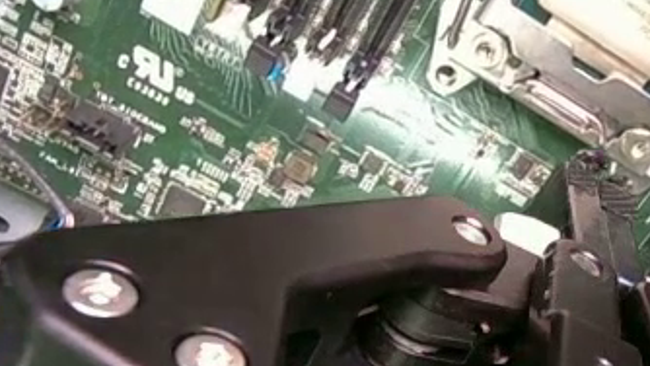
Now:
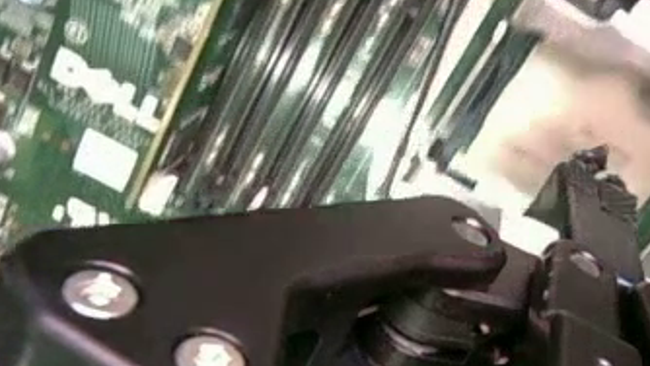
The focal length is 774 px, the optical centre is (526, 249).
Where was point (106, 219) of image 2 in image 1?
[170, 69]
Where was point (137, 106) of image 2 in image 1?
out of view
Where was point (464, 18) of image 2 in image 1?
out of view
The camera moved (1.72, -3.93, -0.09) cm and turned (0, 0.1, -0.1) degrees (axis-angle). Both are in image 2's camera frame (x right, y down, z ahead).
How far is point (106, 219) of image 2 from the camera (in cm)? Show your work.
In image 1: (170, 69)
Lens distortion: small
Without the rotation = (170, 69) rotated by (0, -0.1, 0.1) degrees = (169, 68)
Parallax in y = 68 - 219 = -151 px
Pixels from centre = 68 - 249 = -181 px
Depth = (focal length * move down - pixels from centre * move ahead) / parallax = (774 * (-3.93) - (-181) * (-0.09)) / (-151) = (-3041.82 - 16.29) / (-151) = -3058.11 / (-151) = 20.3 cm
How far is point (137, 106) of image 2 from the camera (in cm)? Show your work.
In image 1: out of view, so can't triangulate
Estimated depth ≈ 18.4 cm
